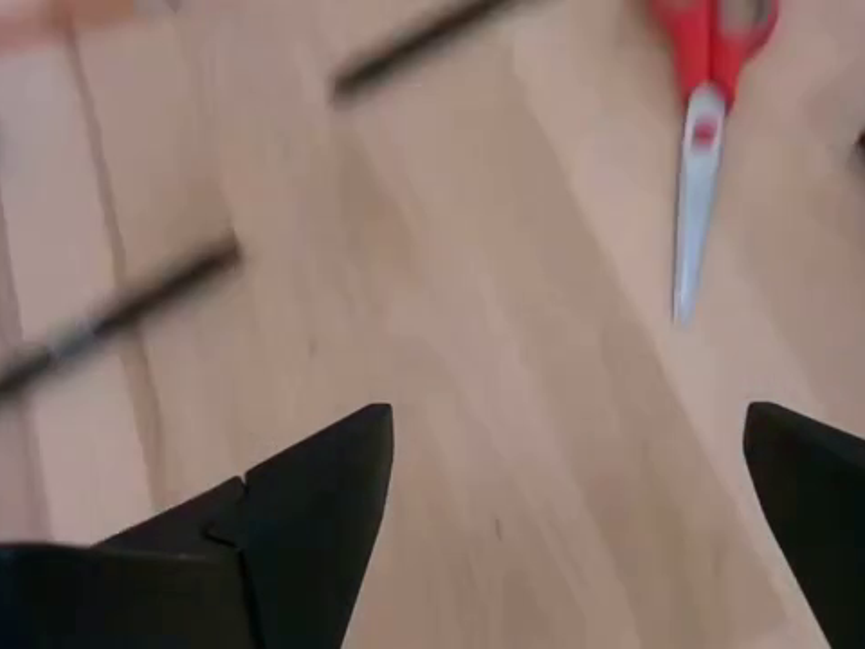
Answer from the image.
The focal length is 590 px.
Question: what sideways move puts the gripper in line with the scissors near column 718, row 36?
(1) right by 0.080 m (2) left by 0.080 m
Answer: 1

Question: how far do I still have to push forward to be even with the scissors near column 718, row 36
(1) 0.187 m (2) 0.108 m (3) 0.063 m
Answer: 1

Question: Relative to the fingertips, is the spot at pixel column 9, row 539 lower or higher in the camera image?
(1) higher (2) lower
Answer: 2

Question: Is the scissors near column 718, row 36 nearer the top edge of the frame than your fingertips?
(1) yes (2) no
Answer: 1

